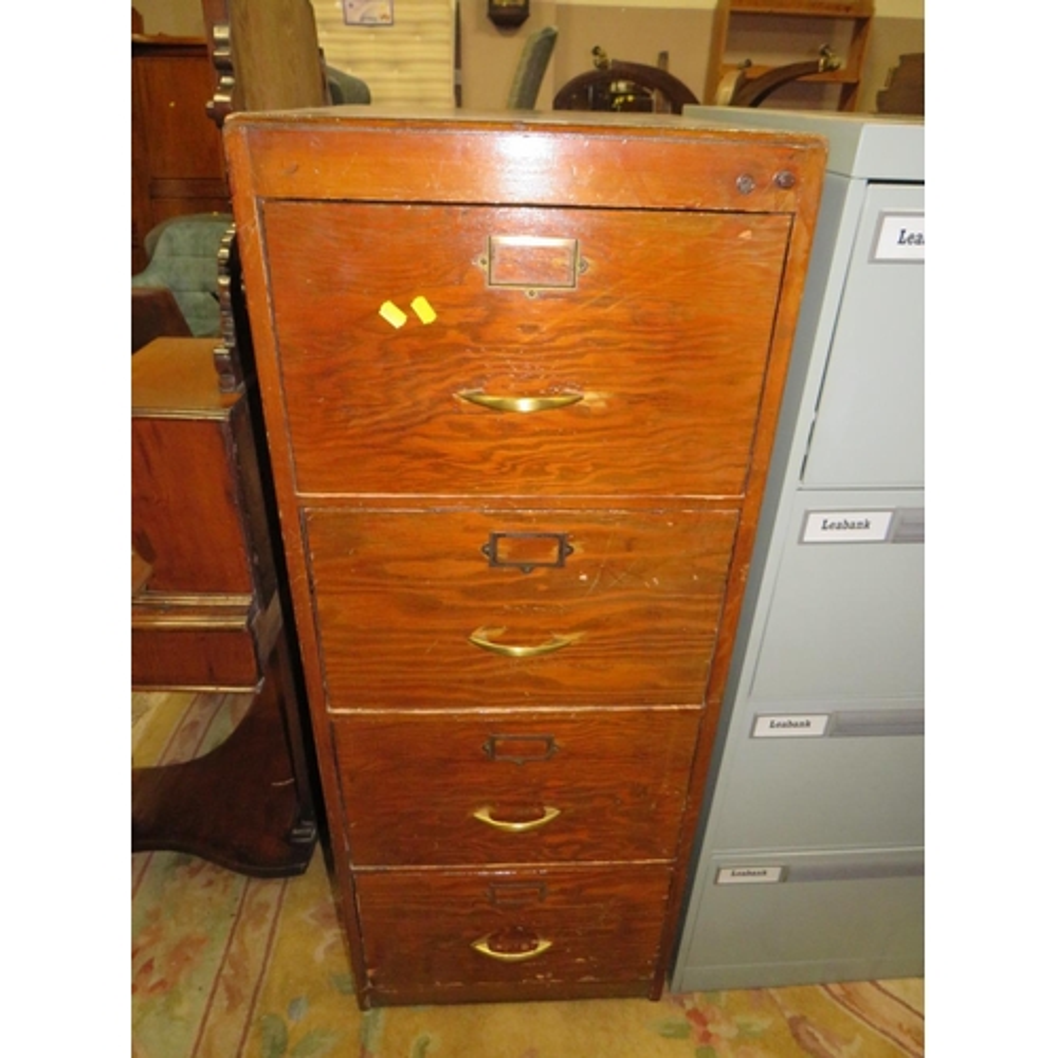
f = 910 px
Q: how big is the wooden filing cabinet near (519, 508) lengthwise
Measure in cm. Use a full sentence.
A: The overall length of the wooden filing cabinet near (519, 508) works out to 119cm.
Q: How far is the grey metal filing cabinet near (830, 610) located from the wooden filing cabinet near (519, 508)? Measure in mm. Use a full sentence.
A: The actual distance between the grey metal filing cabinet near (830, 610) and the wooden filing cabinet near (519, 508) is close to 528mm.
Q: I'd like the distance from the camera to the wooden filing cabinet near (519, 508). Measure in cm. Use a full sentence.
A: The wooden filing cabinet near (519, 508) is at a depth of 126cm.
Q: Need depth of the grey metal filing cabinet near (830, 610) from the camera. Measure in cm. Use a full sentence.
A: Relative to the camera, the grey metal filing cabinet near (830, 610) sits at a depth of 142cm.
